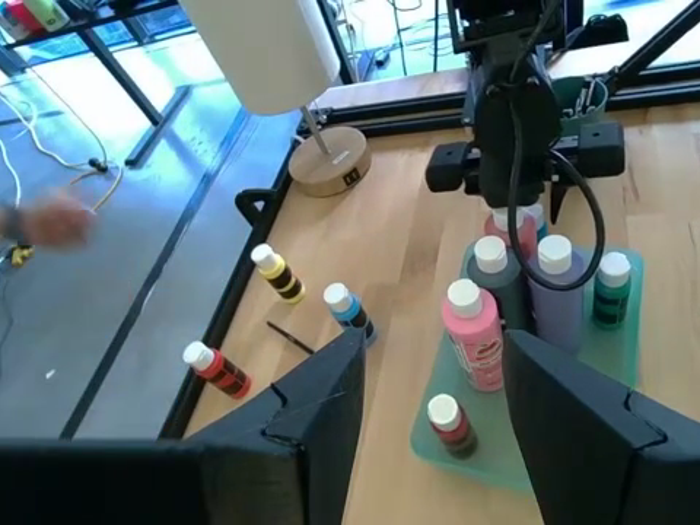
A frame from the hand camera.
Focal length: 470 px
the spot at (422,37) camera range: 2.69 meters
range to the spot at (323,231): 0.74 meters
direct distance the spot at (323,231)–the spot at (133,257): 1.88 meters
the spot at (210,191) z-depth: 2.46 meters
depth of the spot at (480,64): 0.36 meters
